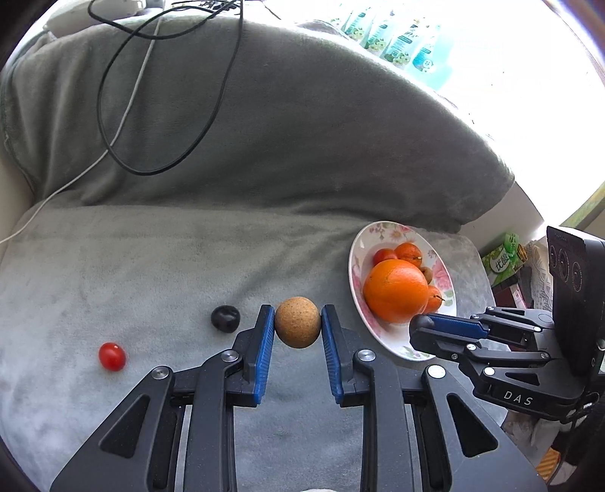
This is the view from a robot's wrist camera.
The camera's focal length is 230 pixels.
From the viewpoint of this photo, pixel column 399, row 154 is 25 cm away.
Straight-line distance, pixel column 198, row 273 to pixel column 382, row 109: 25 cm.
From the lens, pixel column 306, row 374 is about 19 cm away.
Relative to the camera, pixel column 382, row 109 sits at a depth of 20 cm.
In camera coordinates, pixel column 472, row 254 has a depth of 40 cm.
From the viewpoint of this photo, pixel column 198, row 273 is 20 cm away.
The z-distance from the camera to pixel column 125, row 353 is 14 cm.
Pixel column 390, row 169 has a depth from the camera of 27 cm.
